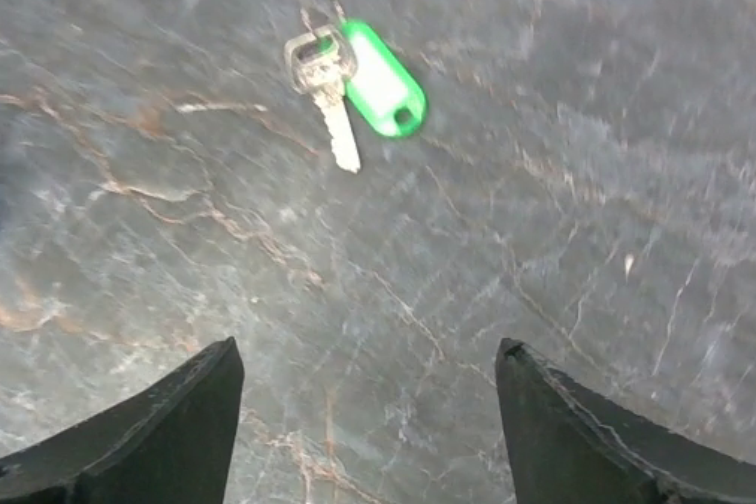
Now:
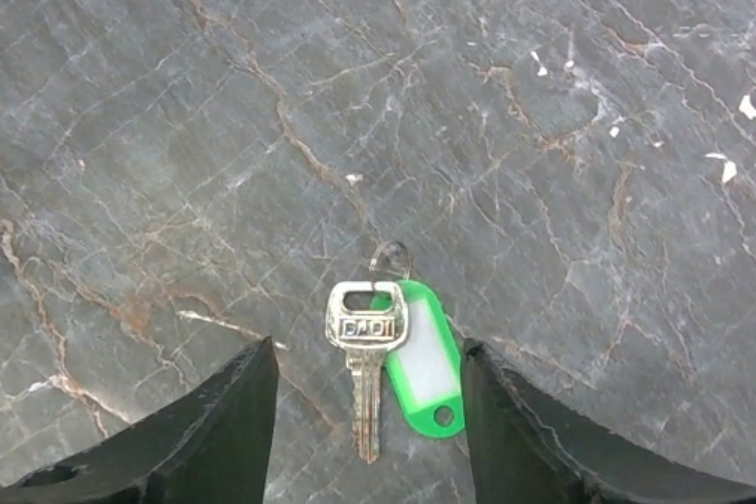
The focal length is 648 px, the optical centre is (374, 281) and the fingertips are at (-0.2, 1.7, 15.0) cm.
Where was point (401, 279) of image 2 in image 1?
[337, 24]
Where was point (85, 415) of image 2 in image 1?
[135, 203]
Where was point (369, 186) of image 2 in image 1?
out of view
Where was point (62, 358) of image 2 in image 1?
[106, 169]
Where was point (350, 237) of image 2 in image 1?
[290, 9]
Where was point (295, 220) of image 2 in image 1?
[244, 13]
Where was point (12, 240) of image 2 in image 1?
[47, 99]
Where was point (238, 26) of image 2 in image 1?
out of view
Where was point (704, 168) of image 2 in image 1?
out of view
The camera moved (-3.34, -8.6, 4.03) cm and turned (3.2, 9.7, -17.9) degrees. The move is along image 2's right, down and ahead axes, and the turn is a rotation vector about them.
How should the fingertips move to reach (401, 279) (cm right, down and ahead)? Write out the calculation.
Same point in image 1: (337, 24)
Lens distortion: small
With the camera's turn undone = (337, 24) rotated by (-3.2, -9.7, 17.9) degrees = (304, 46)
Disparity in y = 46 − 279 = -233 px
Pixels from centre = 46 − 281 = -235 px
Depth = (focal length × move down − pixels from centre × move ahead) ÷ disparity = (648 × (-8.6) − (-235) × 4.03) ÷ (-233) = (-5572.8 − (-947.05)) ÷ (-233) = -4625.75 ÷ (-233) = 19.9 cm
Right of the camera = (x − centre x) × depth ÷ focal length = (401 − 374) × 19.9 ÷ 648 = 0.8 cm
Down from the camera = (y − centre y) × depth ÷ focal length = (279 − 281) × 19.9 ÷ 648 = -0.1 cm
From the fingertips = (right, down, depth) − fingertips = (0.8, -0.1, 19.9) − (-0.2, 1.7, 15.0) = (1.0, -1.8, 4.9) cm
If I closed now, would that point be between the fingertips? no
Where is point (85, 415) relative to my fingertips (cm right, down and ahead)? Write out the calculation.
Same point in image 1: (135, 203)
Lens distortion: small
With the camera's turn undone = (135, 203) rotated by (-3.2, -9.7, 17.9) degrees = (39, 142)
Disparity in y = 142 − 415 = -273 px
Pixels from centre = 142 − 281 = -139 px
Depth = (focal length × move down − pixels from centre × move ahead) ÷ disparity = (648 × (-8.6) − (-139) × 4.03) ÷ (-273) = (-5572.8 − (-560.17)) ÷ (-273) = -5012.63 ÷ (-273) = 18.4 cm
Right of the camera = (x − centre x) × depth ÷ focal length = (85 − 374) × 18.4 ÷ 648 = -8.2 cm
Down from the camera = (y − centre y) × depth ÷ focal length = (415 − 281) × 18.4 ÷ 648 = 3.8 cm
From the fingertips = (right, down, depth) − fingertips = (-8.2, 3.8, 18.4) − (-0.2, 1.7, 15.0) = (-8.0, 2.1, 3.4) cm
If I closed now, would that point be between the fingertips? no
